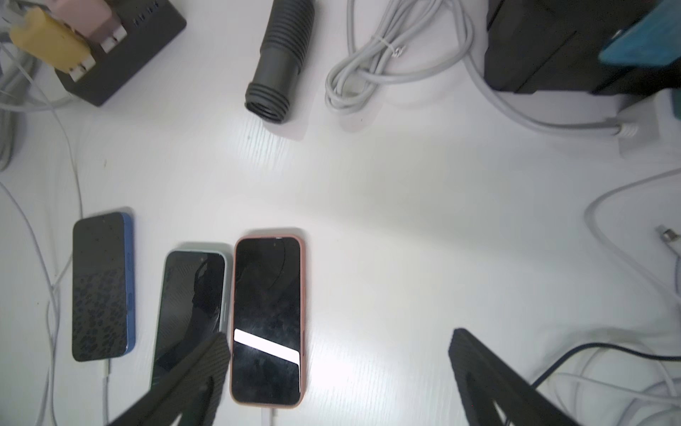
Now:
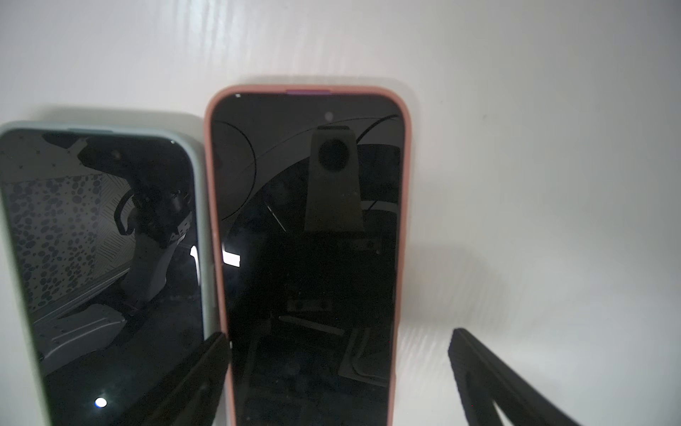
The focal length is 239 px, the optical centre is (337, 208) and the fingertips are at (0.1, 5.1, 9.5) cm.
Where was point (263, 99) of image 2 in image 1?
[253, 240]
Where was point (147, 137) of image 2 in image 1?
[212, 253]
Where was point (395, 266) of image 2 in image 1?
[299, 311]
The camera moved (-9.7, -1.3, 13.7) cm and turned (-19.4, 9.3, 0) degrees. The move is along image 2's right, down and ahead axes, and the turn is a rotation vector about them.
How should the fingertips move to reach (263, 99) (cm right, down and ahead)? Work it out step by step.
Match in image 1: (253, 240)
Lens distortion: small
With the camera's turn undone = (253, 240) rotated by (19.4, -9.3, 0) degrees = (205, 157)
Parallax in x = 205 - 263 = -58 px
Pixels from centre = 205 - 337 = -132 px
Depth = (focal length * move right - pixels from centre * move ahead) / parallax = (239 * (-9.7) - (-132) * 13.7) / (-58) = (-2318.3 - (-1808.4)) / (-58) = -509.9 / (-58) = 8.8 cm
Right of the camera ≈ -2.7 cm
Down from the camera ≈ -3.7 cm
From the fingertips = (right, down, depth) - fingertips = (-2.7, -3.7, 8.8) - (0.1, 5.1, 9.5) = (-2.8, -8.8, -0.7) cm
Is that point where the fingertips would close? no
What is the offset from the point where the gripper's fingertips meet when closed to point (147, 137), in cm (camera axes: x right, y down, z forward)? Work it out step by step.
Match in image 1: (212, 253)
Lens distortion: small, but non-square pixels can throw off triangulation
Depth ≈ 8.4 cm
Right of the camera ≈ -6.7 cm
Down from the camera ≈ -2.3 cm
From the fingertips = (right, down, depth) - fingertips = (-6.7, -2.3, 8.4) - (0.1, 5.1, 9.5) = (-6.8, -7.4, -1.1) cm
Is that point where the fingertips would close? no
